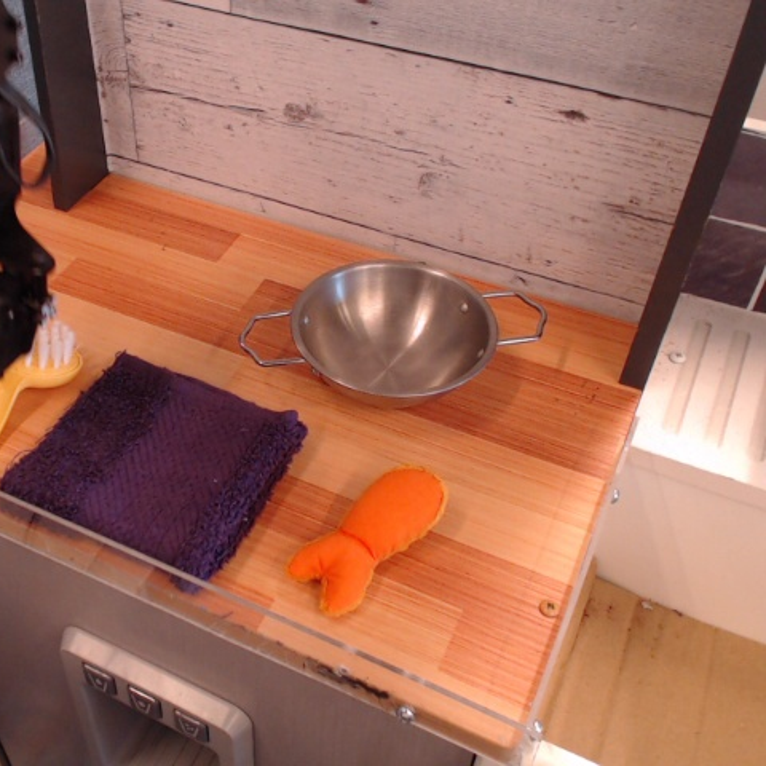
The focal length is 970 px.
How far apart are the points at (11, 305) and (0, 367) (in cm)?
3.4
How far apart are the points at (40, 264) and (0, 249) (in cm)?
1.7
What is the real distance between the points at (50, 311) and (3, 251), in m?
0.031
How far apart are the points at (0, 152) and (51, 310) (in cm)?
6.3
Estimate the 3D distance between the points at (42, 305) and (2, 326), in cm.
1.8
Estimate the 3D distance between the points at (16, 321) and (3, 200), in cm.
4.9
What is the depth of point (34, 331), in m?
0.408
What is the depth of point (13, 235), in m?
0.373
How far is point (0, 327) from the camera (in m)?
0.378
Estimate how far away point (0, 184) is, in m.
0.381
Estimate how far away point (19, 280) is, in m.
0.372
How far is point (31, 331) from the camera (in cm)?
40.9
